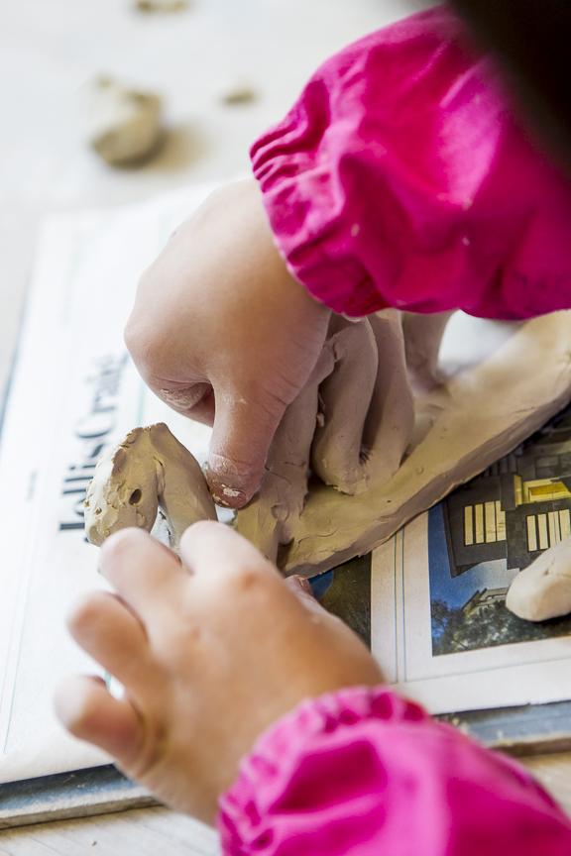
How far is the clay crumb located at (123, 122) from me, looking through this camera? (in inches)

18.0 inches, roughly.

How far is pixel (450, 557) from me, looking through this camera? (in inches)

12.2 inches, roughly.

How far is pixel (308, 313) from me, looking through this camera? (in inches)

10.8 inches, roughly.

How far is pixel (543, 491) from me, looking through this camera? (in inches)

12.5 inches, roughly.

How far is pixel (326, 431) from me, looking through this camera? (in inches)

12.3 inches, roughly.

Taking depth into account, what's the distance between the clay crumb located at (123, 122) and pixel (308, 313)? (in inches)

Roughly 7.9 inches in a straight line.

